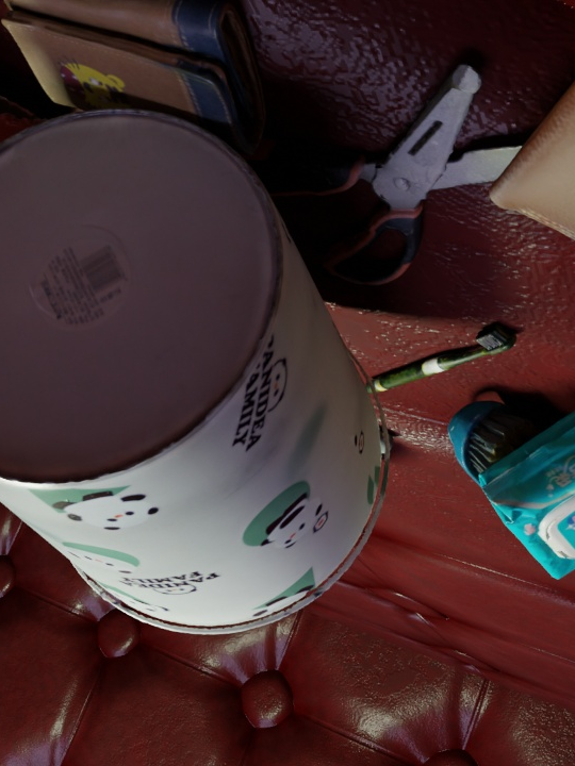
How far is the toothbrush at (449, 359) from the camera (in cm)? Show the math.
Edge pixels: (369, 381), (517, 331)
True size across the view: about 10.5 cm
Size in the image = sqrt((517 - 369)^2 + (381 - 331)^2) = 156 px
Focal length: about 980 px
Depth = focal length * true size / size in the image = 980 * 10.5 / 156 = 66.0 cm
